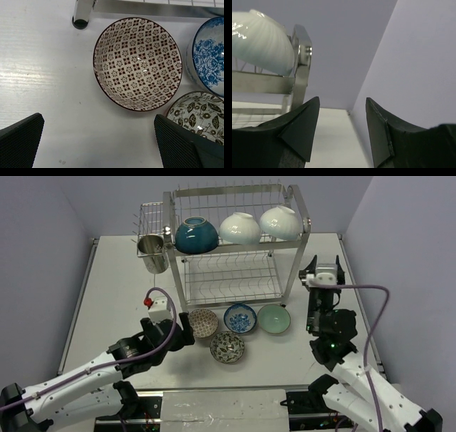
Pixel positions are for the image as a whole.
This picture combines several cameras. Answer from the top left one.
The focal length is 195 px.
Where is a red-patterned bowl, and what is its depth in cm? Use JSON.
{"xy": [137, 63], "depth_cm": 28.1}
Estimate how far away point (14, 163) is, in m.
0.10
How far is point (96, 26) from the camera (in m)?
0.29
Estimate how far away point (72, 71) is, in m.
0.28
